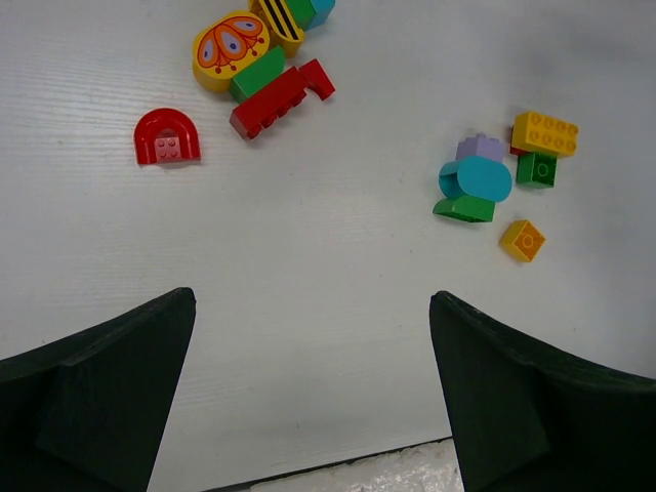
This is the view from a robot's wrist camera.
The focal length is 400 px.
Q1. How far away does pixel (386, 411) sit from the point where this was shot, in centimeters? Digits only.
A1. 38.6

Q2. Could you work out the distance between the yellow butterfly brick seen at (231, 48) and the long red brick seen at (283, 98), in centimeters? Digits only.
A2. 5.2

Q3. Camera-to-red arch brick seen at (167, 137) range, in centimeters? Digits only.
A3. 30.1

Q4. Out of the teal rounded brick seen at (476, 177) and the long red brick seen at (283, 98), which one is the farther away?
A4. teal rounded brick

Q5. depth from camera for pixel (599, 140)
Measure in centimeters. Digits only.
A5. 45.7

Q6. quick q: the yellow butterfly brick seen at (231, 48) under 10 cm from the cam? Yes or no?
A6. No.

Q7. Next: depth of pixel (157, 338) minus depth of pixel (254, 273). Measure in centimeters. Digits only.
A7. -22.6

